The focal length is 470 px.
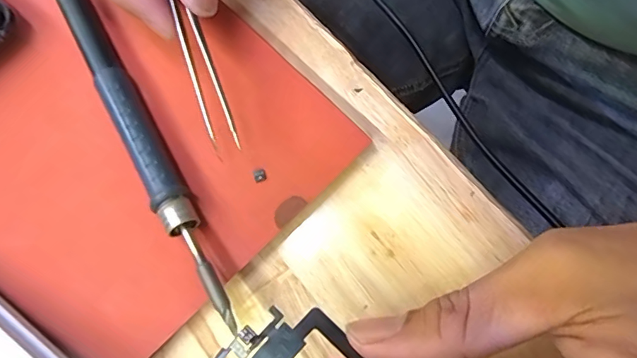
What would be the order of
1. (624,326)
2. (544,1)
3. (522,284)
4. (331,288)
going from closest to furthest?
(624,326) → (522,284) → (331,288) → (544,1)

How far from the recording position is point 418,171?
17.8cm

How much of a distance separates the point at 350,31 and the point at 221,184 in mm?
226

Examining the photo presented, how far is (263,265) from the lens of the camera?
176 mm

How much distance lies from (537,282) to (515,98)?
290 mm

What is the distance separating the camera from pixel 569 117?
1.152 ft

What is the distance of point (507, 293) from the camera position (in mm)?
125

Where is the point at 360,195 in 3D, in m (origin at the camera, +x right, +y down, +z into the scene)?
(0.016, 0.006, 0.179)

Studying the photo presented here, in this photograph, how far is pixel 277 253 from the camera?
6.96 inches

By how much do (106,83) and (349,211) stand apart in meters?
0.105

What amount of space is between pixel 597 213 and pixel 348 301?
242 mm

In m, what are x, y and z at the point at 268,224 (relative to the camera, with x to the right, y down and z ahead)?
(-0.018, 0.016, 0.172)

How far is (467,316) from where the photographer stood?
0.412ft

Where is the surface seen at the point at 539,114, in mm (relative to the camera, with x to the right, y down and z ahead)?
(174, -51, 365)

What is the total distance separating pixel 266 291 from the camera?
0.173m

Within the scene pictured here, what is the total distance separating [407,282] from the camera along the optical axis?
6.56 inches

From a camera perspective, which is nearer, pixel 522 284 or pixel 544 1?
pixel 522 284

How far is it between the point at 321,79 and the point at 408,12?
0.213 metres

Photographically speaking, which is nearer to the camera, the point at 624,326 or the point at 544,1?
the point at 624,326

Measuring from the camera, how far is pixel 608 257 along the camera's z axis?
0.115 meters

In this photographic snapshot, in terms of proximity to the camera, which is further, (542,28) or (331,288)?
(542,28)

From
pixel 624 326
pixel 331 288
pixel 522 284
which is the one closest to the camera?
pixel 624 326

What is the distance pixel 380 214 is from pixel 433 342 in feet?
0.191
